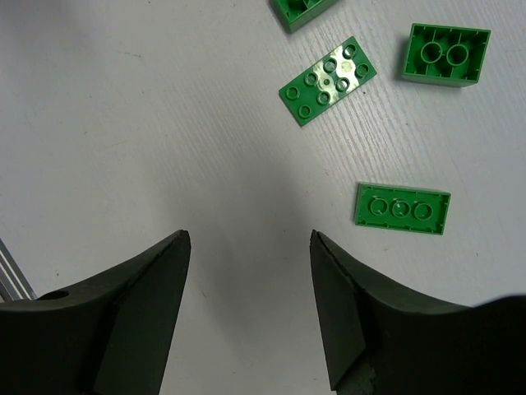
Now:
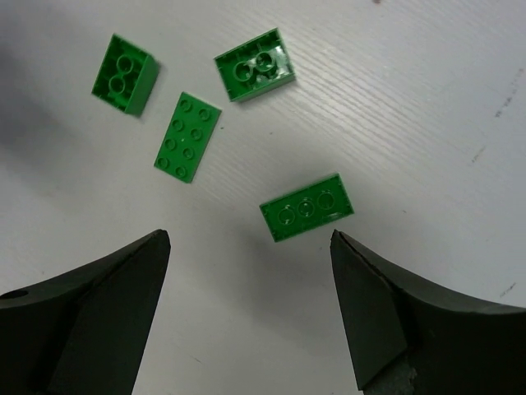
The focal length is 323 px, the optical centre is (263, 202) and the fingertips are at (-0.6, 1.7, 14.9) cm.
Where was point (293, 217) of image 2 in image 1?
[384, 210]
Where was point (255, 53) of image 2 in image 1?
[452, 42]
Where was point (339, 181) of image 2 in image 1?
[447, 201]
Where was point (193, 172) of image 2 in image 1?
[312, 118]
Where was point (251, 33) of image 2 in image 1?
[460, 19]
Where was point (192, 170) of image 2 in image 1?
[313, 116]
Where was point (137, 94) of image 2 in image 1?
[307, 15]
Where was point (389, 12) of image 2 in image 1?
out of view
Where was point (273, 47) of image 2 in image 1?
[474, 47]
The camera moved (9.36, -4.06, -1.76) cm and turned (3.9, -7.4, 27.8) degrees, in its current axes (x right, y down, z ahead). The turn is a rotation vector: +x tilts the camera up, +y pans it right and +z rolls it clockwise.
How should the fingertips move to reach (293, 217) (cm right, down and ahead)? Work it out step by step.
In image 1: (384, 210)
Lens distortion: small
With the camera's turn undone = (384, 210) rotated by (-3.9, 7.4, -27.8) degrees = (427, 161)
Shift in x = 427 - 293 = 134 px
Pixels from centre = 427 - 263 = 164 px
Depth = (focal length * move right - pixels from centre * move ahead) / shift = (323 * 9.36 - 164 * (-1.76)) / 134 = (3023.28 - (-288.64)) / 134 = 3311.92 / 134 = 24.7 cm
Right of the camera = (x - centre x) * depth / focal length = (293 - 263) * 24.7 / 323 = 2.3 cm
Down from the camera = (y - centre y) * depth / focal length = (217 - 202) * 24.7 / 323 = 1.1 cm
From the fingertips = (right, down, depth) - fingertips = (2.3, 1.1, 24.7) - (-0.6, 1.7, 14.9) = (2.9, -0.6, 9.8) cm
Would the fingertips close on that exact spot? no
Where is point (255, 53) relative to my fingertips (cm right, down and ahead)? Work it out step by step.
In image 1: (452, 42)
Lens distortion: small
With the camera's turn undone = (452, 42) rotated by (-3.9, 7.4, -27.8) degrees = (404, -23)
Shift in x = 404 - 255 = 149 px
Pixels from centre = 404 - 263 = 141 px
Depth = (focal length * move right - pixels from centre * move ahead) / shift = (323 * 9.36 - 141 * (-1.76)) / 149 = (3023.28 - (-248.16)) / 149 = 3271.44 / 149 = 22.0 cm
Right of the camera = (x - centre x) * depth / focal length = (255 - 263) * 22.0 / 323 = -0.5 cm
Down from the camera = (y - centre y) * depth / focal length = (53 - 202) * 22.0 / 323 = -10.1 cm
From the fingertips = (right, down, depth) - fingertips = (-0.5, -10.1, 22.0) - (-0.6, 1.7, 14.9) = (0.1, -11.8, 7.1) cm
Would the fingertips close on that exact spot? no
